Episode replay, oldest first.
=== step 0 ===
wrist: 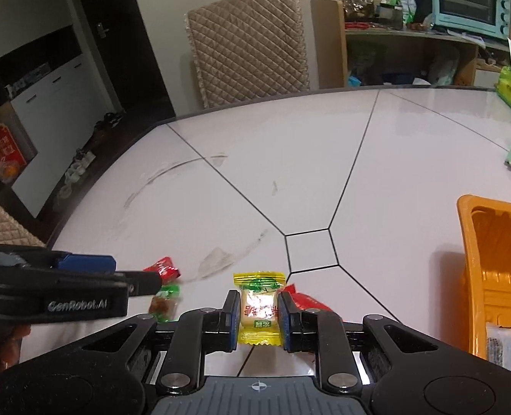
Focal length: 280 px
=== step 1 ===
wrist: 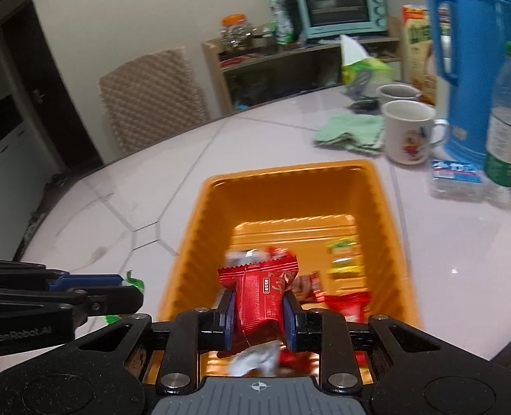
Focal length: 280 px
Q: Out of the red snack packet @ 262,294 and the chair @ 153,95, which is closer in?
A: red snack packet
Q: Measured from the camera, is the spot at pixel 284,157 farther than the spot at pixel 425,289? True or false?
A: True
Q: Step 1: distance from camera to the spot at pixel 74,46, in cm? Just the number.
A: 108.3
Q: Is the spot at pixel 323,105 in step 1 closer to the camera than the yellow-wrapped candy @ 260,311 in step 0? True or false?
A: False
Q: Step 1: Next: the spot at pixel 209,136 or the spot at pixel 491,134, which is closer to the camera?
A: spot at pixel 491,134
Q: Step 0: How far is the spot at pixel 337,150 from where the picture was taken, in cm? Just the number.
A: 37.6
